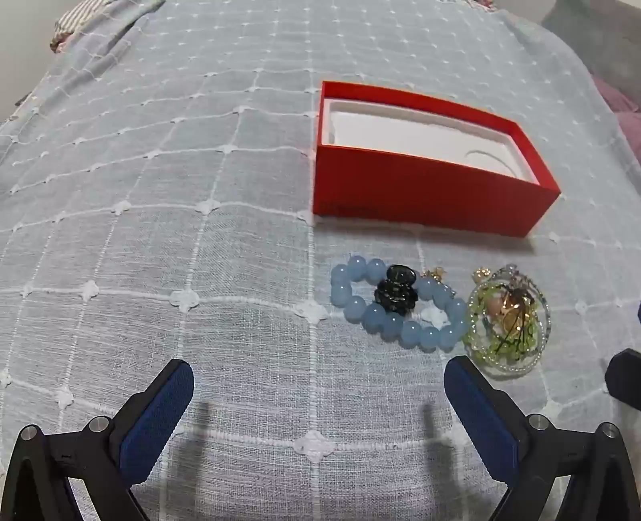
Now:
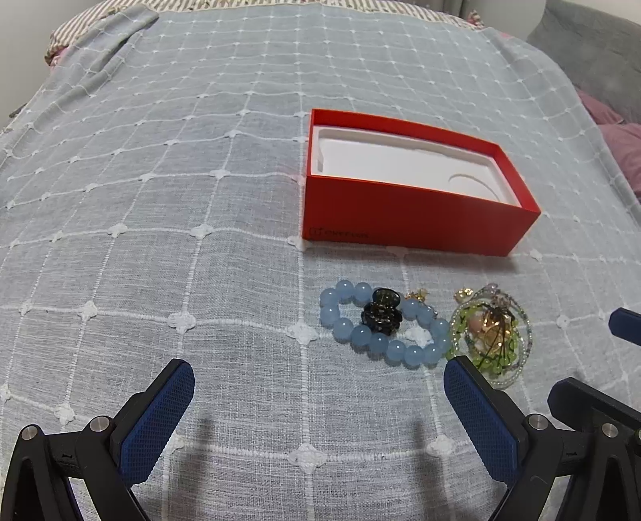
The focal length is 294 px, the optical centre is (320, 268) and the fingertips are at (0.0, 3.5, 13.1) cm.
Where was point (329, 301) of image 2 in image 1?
[341, 278]
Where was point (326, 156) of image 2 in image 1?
[338, 128]
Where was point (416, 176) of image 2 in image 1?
[432, 150]
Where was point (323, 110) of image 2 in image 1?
[334, 82]
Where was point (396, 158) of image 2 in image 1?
[410, 132]
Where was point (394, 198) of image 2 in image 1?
[410, 170]
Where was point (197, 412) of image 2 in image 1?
[198, 395]
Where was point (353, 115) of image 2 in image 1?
[366, 88]
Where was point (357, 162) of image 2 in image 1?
[370, 134]
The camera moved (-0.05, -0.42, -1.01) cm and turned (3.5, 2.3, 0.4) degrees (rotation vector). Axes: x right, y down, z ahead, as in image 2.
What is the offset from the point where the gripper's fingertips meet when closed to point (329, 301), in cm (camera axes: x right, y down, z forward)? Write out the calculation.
Same point in image 1: (341, 278)
Lens distortion: small
Corrected for the turn = (341, 278) rotated by (-3.5, -2.3, -0.4) degrees = (329, 296)
Parallax in y = 296 − 301 = -5 px, too small to triangulate
Depth by eye ≈ 17.8 cm
Right of the camera = (x − centre x) × depth / focal length = (329 − 320) × 17.8 / 294 = 0.5 cm
Down from the camera = (y − centre y) × depth / focal length = (301 − 268) × 17.8 / 294 = 2.0 cm
Offset = (right, down, depth) − fingertips = (0.5, 2.0, 17.8) − (0.0, 3.5, 13.1) = (0.5, -1.5, 4.7) cm
Between the fingers? no
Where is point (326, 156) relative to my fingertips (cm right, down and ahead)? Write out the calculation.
Same point in image 1: (338, 128)
Lens distortion: small
Corrected for the turn = (338, 128) rotated by (-3.5, -2.3, -0.4) degrees = (325, 150)
Parallax in y = 150 − 156 = -6 px, too small to triangulate
Depth by eye ≈ 21.0 cm
Right of the camera ≈ 0.5 cm
Down from the camera ≈ -8.4 cm
Offset = (right, down, depth) − fingertips = (0.5, -8.4, 21.0) − (0.0, 3.5, 13.1) = (0.5, -11.9, 7.9) cm
Between the fingers? no
